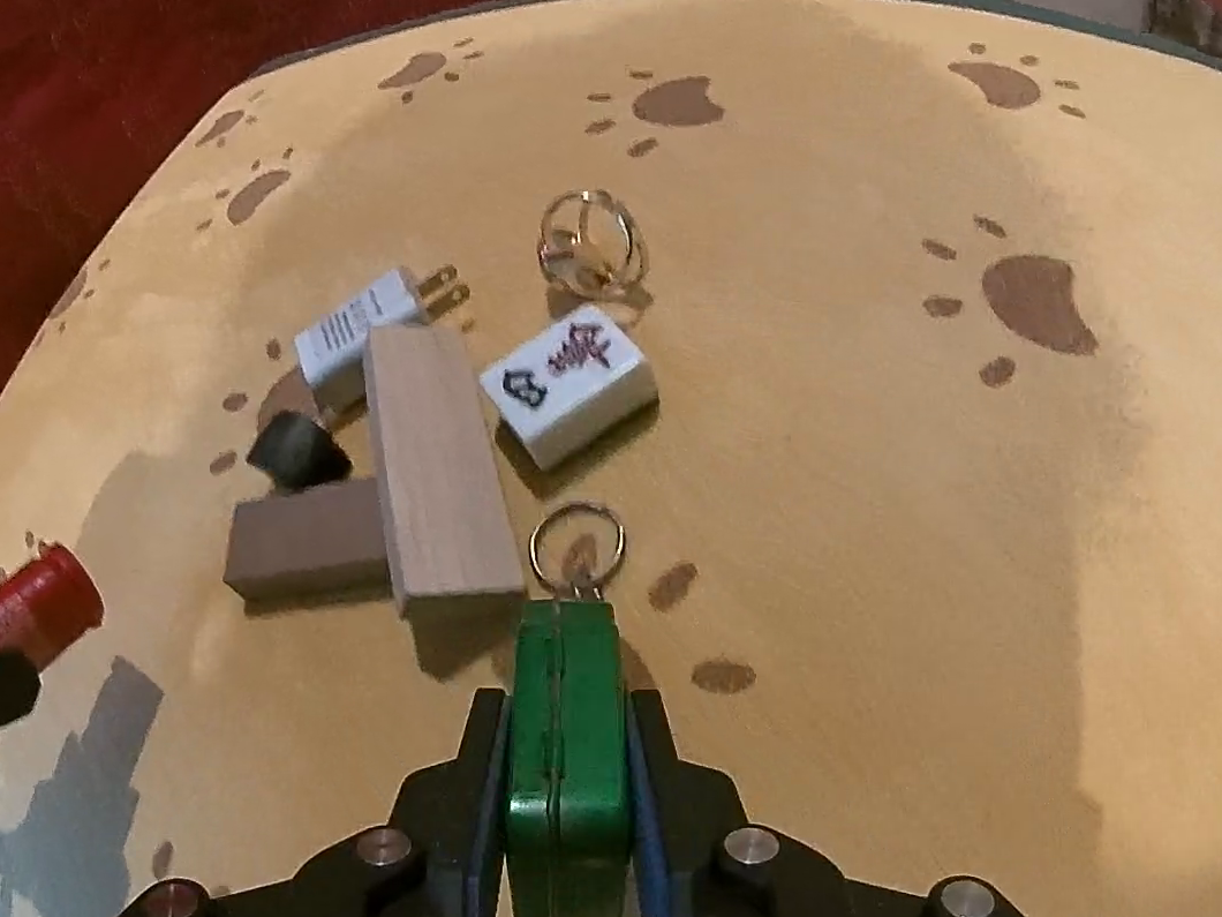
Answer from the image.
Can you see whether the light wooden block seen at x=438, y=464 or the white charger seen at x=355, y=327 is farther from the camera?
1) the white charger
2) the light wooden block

1

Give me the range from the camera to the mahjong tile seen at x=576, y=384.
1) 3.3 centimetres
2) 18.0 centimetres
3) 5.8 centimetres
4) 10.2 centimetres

2

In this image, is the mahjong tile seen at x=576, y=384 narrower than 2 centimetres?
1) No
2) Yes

1

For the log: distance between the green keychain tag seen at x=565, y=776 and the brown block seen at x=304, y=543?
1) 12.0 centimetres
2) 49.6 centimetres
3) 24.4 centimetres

1

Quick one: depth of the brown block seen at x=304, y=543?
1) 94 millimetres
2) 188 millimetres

2

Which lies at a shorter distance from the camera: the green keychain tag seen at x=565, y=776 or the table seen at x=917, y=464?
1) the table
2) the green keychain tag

2

